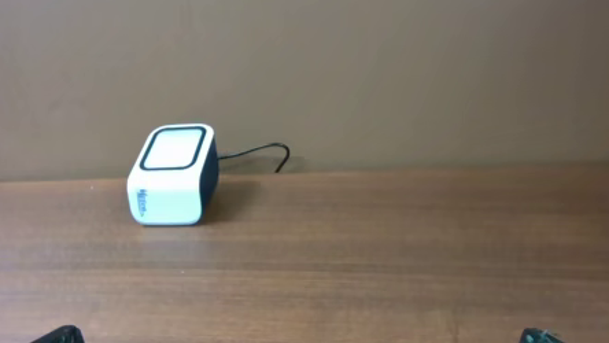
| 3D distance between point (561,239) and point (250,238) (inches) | 12.4 |
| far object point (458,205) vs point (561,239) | point (458,205) |
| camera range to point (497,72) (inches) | 22.0 |
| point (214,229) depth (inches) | 20.0 |
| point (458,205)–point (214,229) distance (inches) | 11.1 |
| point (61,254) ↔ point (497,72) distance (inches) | 22.0 |
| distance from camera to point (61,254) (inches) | 19.1 |
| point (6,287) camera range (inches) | 17.2 |
